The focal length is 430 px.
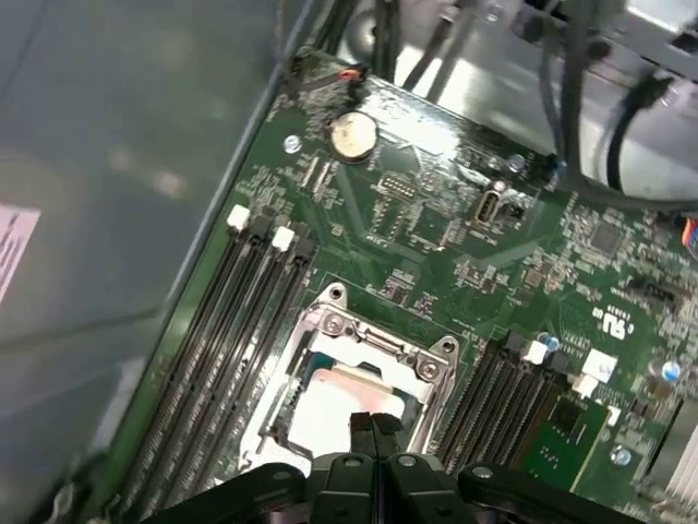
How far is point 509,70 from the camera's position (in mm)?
207

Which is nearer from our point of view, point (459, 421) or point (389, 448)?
point (389, 448)

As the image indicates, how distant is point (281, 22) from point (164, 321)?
132 mm

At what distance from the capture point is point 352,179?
19.5 centimetres

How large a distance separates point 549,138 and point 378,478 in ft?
0.571

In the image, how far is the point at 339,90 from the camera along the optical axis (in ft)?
0.638

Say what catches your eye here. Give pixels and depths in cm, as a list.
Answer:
- cpu cover (382, 337): 19.0 cm

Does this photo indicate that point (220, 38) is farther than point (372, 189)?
No

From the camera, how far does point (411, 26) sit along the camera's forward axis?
211 mm

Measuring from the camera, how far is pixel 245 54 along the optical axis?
0.509 ft

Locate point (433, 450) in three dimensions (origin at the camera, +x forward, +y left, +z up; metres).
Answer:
(0.193, -0.039, -0.082)

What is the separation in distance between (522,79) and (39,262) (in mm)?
210

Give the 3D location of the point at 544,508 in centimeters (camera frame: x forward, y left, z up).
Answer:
(9.1, -4.2, -5.1)

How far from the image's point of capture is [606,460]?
19.5 centimetres

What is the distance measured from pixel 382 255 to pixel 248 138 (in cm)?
7.9

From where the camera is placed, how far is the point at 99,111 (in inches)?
3.85

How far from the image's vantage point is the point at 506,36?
20.7cm

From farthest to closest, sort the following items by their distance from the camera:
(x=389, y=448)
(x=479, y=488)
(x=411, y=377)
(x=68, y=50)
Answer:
(x=411, y=377) > (x=389, y=448) > (x=479, y=488) > (x=68, y=50)
